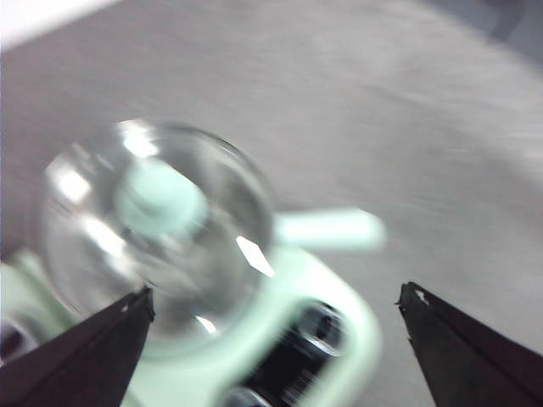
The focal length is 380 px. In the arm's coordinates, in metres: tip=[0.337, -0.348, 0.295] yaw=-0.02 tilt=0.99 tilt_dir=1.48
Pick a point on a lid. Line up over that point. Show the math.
Lid: at (157, 225)
Going straight down, the gripper lands at: (252, 401)
Error right in the picture ≈ -0.066 m
Error up in the picture ≈ 0.079 m
Picture right, in the arm's axes = (cos(yaw), sin(yaw)) = (cos(-0.02), sin(-0.02)) = (1.000, -0.020)
Picture up, in the arm's axes = (-sin(yaw), cos(yaw)) = (0.020, 1.000)
Move = error right × picture right + error up × picture up = -0.066 × (1.000, -0.020) + 0.079 × (0.020, 1.000) = (-0.064, 0.080) m
Target = tip + move = (0.337, -0.348) + (-0.064, 0.080) = (0.273, -0.268) m
Distance to move = √((-0.064)² + 0.080²) = 0.102 m
Lined up to begin with (within 0.02 m)? 0.102 ≥ 0.02, so no
